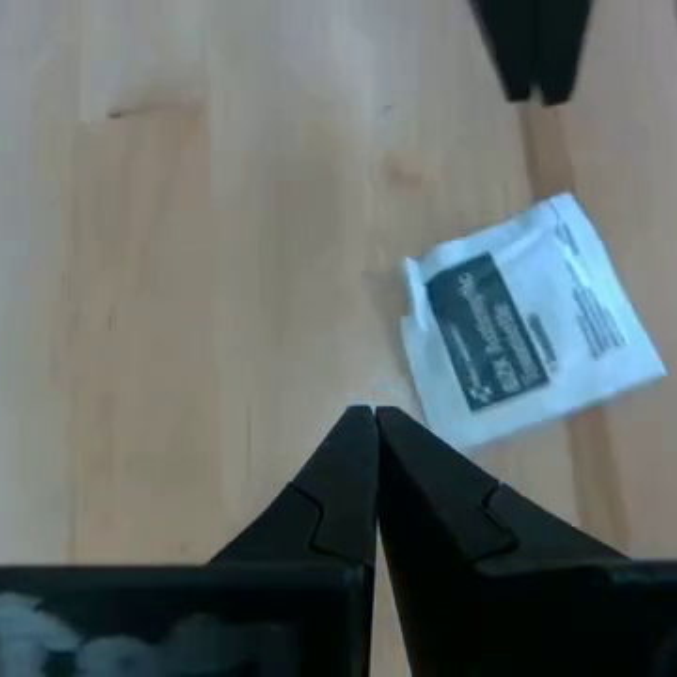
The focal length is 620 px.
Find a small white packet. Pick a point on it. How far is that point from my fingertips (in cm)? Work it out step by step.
Where the fingertips would meet: pixel (388, 442), depth ≈ 10.9 cm
Small white packet: pixel (525, 339), depth ≈ 15.0 cm
Ahead = object depth - fingertip depth = 15.0 - 10.9 = 4.1 cm
Right of the fingertips ≈ 3.8 cm
Down from the fingertips ≈ -1.8 cm
Total distance = √(ahead² + right² + down²) = √(4.1² + 3.8² + (-1.8)²) = 5.9 cm
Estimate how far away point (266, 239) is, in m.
0.170
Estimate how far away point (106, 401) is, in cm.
17.1
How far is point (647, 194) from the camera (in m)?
0.151
